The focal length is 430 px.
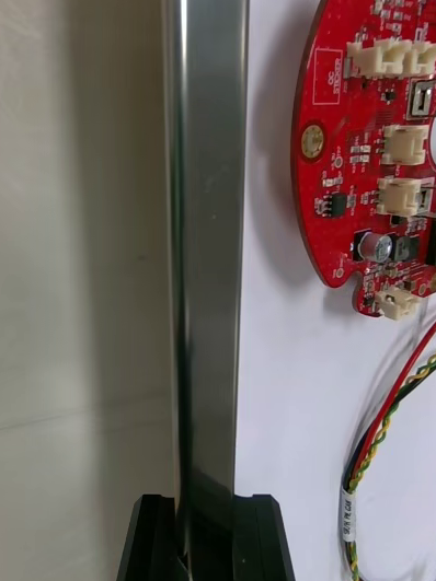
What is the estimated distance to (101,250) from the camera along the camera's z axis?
0.359 ft

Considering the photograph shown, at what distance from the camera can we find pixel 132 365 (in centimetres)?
12.3

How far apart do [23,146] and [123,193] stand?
0.079 feet

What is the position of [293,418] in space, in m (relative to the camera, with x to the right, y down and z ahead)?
(0.027, 0.047, 0.159)

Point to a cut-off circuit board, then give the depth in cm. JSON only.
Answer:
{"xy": [394, 113], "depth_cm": 12.5}

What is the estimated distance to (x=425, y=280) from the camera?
15.1 cm

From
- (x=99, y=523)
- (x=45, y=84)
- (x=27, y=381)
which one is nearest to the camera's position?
(x=45, y=84)

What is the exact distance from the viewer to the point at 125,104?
0.100m

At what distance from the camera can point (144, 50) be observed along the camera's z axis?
0.322 ft

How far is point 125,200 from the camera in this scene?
10.6 cm

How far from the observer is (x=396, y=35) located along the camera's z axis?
4.57 inches

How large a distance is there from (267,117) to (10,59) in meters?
0.063

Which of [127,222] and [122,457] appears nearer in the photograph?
[127,222]

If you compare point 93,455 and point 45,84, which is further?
point 93,455

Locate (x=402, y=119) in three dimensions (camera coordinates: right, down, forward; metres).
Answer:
(0.053, -0.050, 0.126)

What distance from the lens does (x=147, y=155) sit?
106 millimetres

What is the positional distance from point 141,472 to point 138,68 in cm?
11.6
